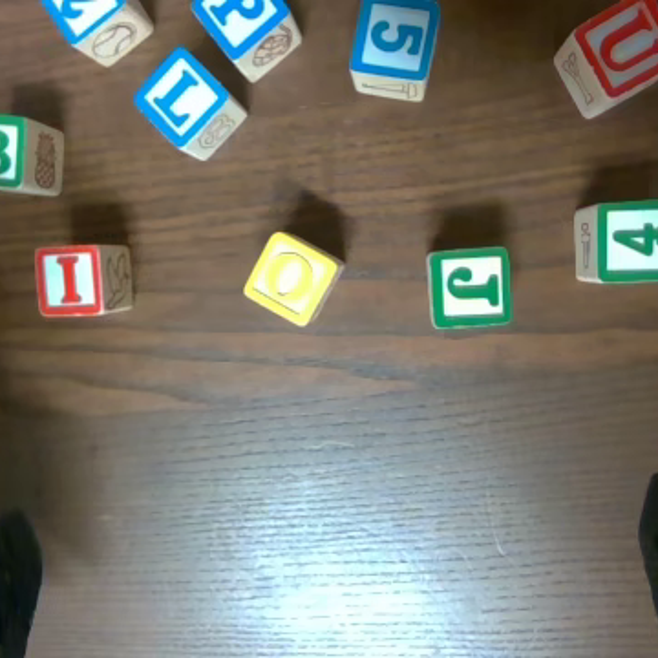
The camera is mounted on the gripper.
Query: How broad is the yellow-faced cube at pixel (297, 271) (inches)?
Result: 1.2 inches or so.
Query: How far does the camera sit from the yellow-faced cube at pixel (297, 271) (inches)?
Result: Looks like 9.3 inches.
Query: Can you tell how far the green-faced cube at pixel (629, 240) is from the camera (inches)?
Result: The camera is 8.6 inches from the green-faced cube at pixel (629, 240).
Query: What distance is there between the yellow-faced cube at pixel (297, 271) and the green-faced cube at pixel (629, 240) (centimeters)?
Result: roughly 12.6 centimeters
